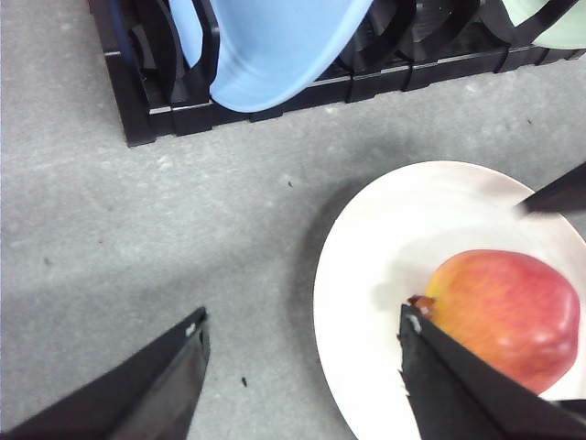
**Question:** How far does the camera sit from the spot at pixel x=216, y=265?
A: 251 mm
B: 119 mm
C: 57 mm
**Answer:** A

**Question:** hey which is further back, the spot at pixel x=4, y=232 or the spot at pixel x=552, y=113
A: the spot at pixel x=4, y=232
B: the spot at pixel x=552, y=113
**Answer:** B

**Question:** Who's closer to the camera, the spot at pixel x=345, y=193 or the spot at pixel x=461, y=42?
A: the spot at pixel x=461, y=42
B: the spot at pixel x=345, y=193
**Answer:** B

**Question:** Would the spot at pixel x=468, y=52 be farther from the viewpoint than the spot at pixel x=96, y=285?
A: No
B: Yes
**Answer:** B

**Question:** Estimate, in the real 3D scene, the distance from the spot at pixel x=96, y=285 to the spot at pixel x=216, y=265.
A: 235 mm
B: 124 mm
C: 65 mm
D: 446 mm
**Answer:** C

